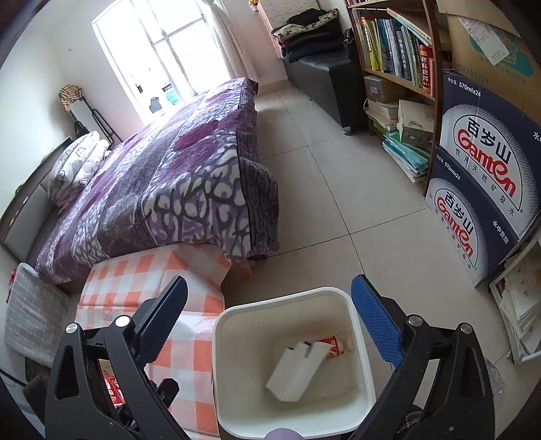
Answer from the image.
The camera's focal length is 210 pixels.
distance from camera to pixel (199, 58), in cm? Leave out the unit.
170.2

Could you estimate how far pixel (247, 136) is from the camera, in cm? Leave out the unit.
61.4

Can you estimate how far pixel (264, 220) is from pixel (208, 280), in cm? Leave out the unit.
20.4

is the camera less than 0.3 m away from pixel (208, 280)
no

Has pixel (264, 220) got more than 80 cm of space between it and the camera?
no

